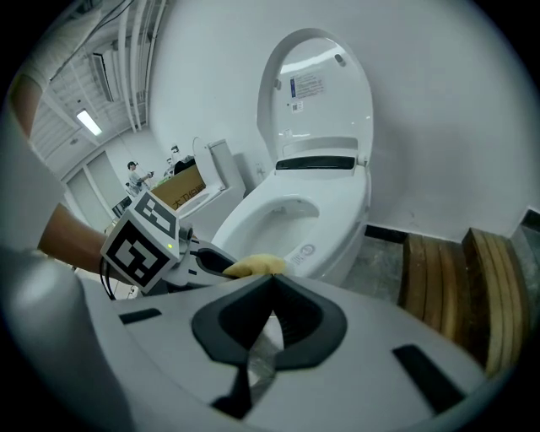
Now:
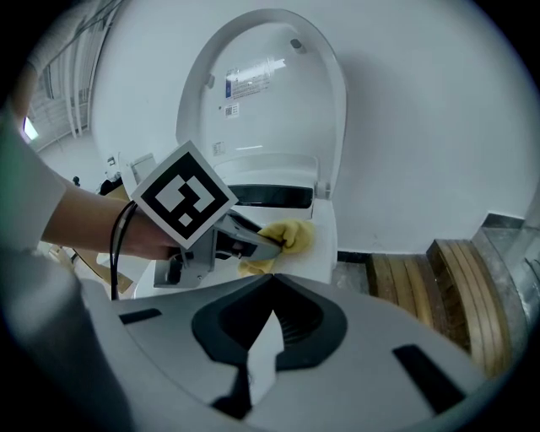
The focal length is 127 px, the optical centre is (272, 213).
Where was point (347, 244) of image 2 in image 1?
[386, 220]
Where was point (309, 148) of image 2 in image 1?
[352, 133]
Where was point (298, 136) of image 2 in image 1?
[344, 124]
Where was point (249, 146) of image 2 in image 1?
[310, 131]
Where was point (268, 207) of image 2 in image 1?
[325, 169]
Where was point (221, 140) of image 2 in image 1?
[289, 127]
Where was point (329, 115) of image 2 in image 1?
[364, 110]
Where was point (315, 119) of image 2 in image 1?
[356, 113]
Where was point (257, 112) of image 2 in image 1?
[316, 108]
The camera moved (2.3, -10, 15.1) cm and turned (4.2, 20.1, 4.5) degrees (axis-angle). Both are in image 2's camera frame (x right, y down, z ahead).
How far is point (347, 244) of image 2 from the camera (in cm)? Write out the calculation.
In image 1: (386, 220)
Lens distortion: too large to triangulate
Depth by eye ~ 54.7 cm
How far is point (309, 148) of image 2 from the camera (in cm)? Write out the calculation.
In image 1: (352, 133)
Lens distortion: too large to triangulate
Depth by eye ~ 25.0 cm
